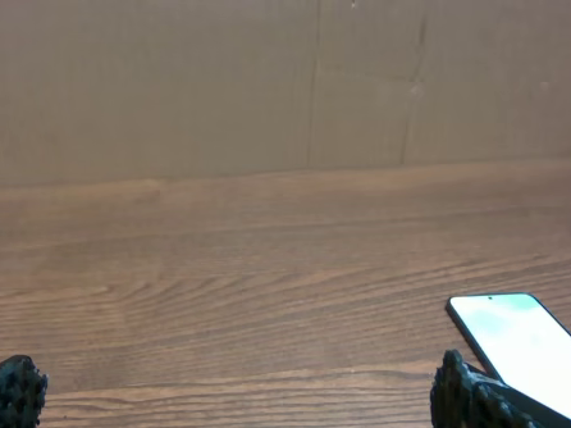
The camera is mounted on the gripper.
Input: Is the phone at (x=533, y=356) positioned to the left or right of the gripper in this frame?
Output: Right, judging by the image.
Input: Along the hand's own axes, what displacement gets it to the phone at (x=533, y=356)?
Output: Move 21.0 cm to the right, 14.0 cm down and 15.8 cm forward.
